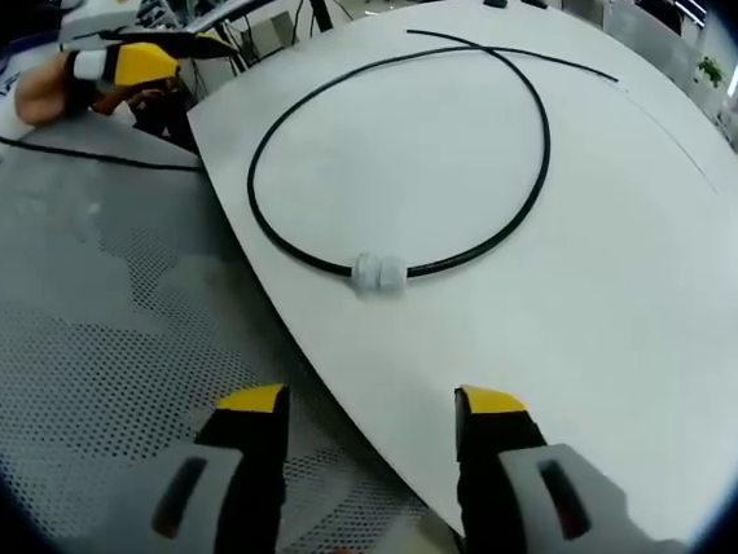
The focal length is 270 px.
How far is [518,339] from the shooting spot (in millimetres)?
145

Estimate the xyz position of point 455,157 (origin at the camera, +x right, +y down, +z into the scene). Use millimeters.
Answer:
(70, -98, 201)

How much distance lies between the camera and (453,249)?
6.82 inches

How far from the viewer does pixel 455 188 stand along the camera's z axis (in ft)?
0.625

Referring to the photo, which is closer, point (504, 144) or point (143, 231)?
point (143, 231)

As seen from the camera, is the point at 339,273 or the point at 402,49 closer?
the point at 339,273

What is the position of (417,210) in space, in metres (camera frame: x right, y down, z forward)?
(0.035, -0.048, 0.189)

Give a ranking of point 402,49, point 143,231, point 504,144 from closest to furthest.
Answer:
point 143,231
point 504,144
point 402,49

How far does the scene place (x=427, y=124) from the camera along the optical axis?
220 mm

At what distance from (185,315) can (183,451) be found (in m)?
0.136

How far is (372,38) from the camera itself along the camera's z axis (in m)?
0.324

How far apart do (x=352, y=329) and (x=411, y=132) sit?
0.581 ft

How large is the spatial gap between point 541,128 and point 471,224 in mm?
150

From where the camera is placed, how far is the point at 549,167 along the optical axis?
18.3cm

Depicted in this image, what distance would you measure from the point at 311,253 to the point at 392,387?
0.351 feet

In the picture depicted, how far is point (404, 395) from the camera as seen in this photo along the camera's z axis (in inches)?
5.78

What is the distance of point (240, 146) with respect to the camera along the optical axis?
0.260 meters

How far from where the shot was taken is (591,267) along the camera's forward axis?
149 mm

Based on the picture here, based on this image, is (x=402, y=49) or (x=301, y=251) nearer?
(x=301, y=251)

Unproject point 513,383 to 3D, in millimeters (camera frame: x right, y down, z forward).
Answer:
(85, 64, 137)

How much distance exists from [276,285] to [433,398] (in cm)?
12.9

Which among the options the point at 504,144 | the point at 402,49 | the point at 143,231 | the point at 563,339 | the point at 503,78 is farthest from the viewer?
the point at 402,49

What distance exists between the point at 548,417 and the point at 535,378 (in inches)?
1.11
